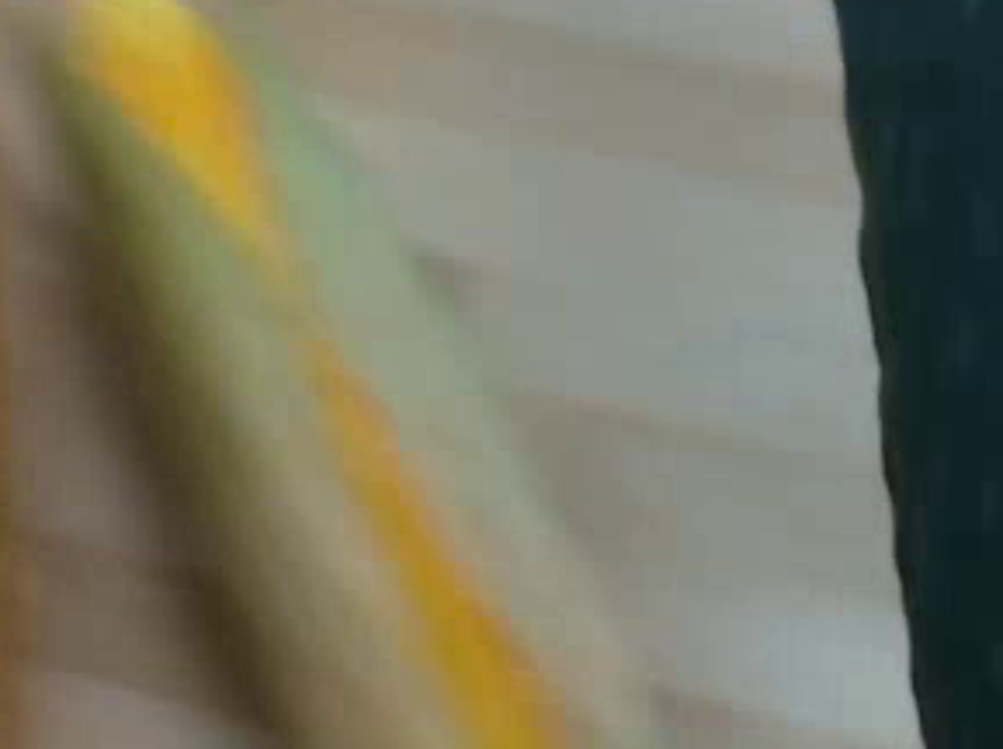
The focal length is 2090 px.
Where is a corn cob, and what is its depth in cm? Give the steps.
Position in the image: (445, 660)
Edges: (217, 543), (487, 408)
Size in the image = sqrt((487 - 217)^2 + (543 - 408)^2) = 302 px
True size: about 4.8 cm
Distance = focal length * true size / size in the image = 2090 * 4.8 / 302 = 33.2 cm
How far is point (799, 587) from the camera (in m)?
0.366
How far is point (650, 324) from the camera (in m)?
0.382
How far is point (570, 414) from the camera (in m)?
0.379
